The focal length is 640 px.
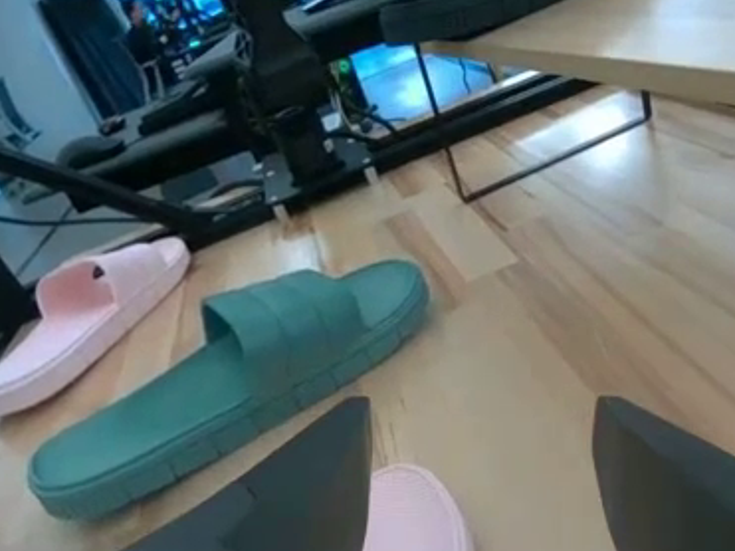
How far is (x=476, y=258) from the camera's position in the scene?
478mm

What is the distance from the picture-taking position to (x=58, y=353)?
547 mm

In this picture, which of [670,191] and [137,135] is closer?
[670,191]

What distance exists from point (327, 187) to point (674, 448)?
659 millimetres

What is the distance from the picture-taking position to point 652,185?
18.73 inches

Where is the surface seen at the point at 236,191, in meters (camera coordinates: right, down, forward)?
(-0.161, -0.105, 0.836)

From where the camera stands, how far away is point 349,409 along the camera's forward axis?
9.9 cm

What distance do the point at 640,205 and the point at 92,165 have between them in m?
0.897

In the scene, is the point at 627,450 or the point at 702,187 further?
the point at 702,187

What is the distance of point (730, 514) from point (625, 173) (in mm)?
491

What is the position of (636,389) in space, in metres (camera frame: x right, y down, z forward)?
(0.133, 0.056, 0.301)

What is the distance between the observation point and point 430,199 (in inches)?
24.09

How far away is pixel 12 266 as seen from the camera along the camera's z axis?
2.541ft

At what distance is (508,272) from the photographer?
0.444 metres

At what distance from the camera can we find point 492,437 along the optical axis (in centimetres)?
31.4

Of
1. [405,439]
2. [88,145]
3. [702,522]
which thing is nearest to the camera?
[702,522]

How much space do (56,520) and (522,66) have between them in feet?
1.246

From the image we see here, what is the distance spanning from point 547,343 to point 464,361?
50mm

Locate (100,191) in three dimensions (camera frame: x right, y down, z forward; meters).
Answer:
(-0.283, -0.089, 0.722)

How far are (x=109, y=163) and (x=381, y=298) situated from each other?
0.772 m

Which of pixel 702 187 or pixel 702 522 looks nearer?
pixel 702 522

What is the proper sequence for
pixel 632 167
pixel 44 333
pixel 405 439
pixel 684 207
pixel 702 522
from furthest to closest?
pixel 44 333 > pixel 632 167 > pixel 684 207 > pixel 405 439 > pixel 702 522

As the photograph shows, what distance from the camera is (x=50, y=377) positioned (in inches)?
20.97
